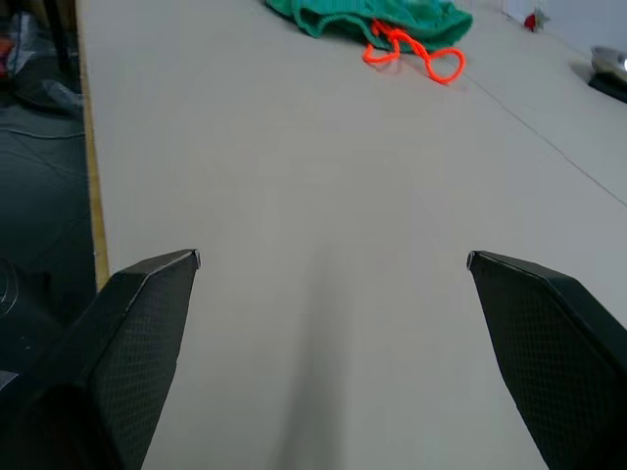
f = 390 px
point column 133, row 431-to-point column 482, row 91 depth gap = 31.5 cm
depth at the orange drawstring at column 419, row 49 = 39.2 cm
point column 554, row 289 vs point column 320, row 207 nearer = point column 554, row 289
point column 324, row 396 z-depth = 13.6 cm
